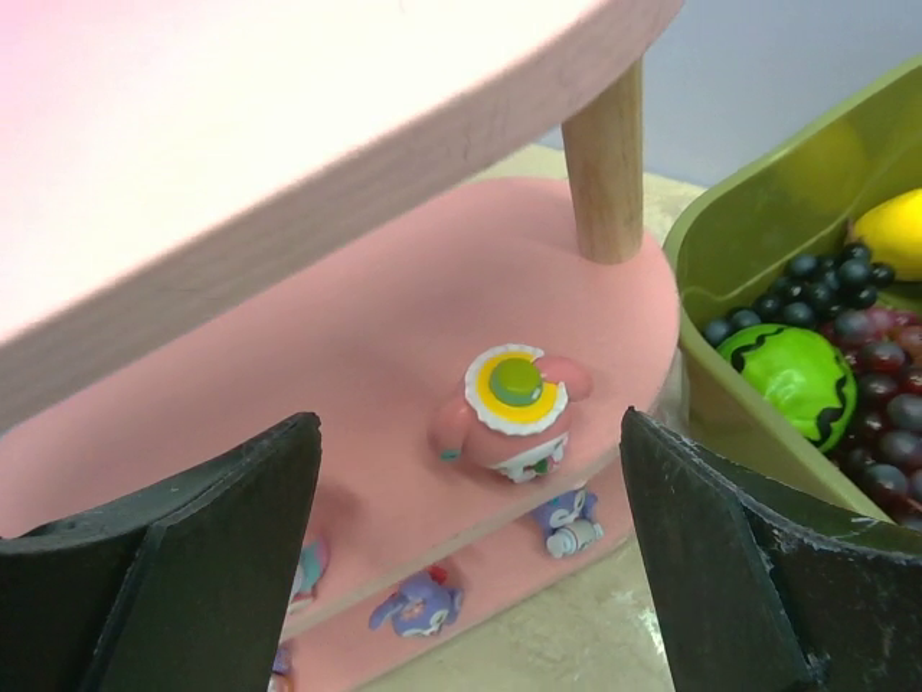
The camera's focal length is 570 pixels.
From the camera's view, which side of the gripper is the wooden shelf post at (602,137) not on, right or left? left
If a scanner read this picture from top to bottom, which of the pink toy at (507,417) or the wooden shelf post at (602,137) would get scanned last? the pink toy
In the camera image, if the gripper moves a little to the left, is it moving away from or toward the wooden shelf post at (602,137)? away from
